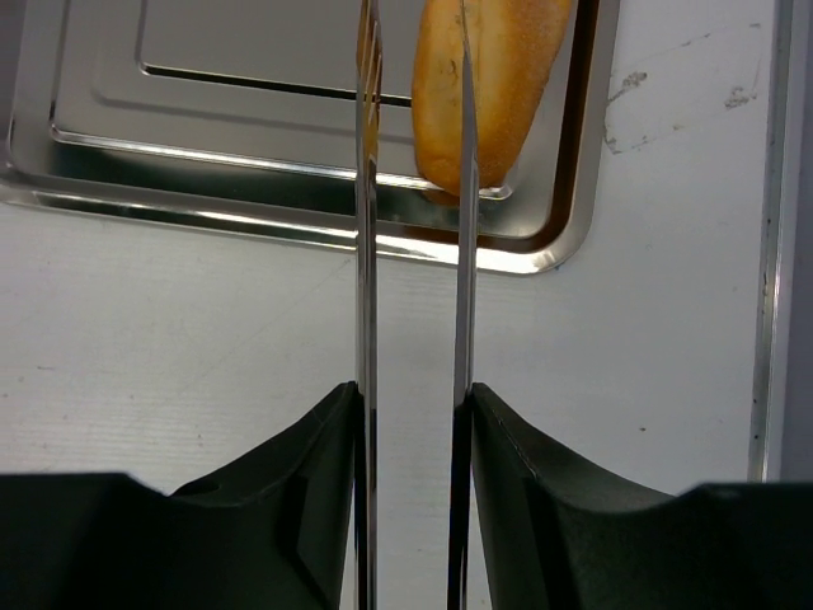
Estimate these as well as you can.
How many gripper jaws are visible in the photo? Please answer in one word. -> Two
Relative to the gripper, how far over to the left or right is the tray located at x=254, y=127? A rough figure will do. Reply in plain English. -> The lateral move that lines the hand up with the tray located at x=254, y=127 is 9 cm left.
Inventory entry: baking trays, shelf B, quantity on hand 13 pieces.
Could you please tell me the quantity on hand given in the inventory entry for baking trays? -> The entry lists 13 pieces on hand.
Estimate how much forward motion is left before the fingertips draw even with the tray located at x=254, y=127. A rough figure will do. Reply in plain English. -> Only counting the approach direction, the tray located at x=254, y=127 is forward of the fingertip plane by 17 cm.
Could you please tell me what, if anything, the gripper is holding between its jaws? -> Nothing that can be seen.
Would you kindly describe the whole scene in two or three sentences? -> A shiny metal tray rests on a scuffed, pale surface, with a golden-brown item that looks like bread near its right end. Two thin, reflective metal jaws with black mounts extend up from the bottom of the view. A metallic strip runs along the right side of the surface.
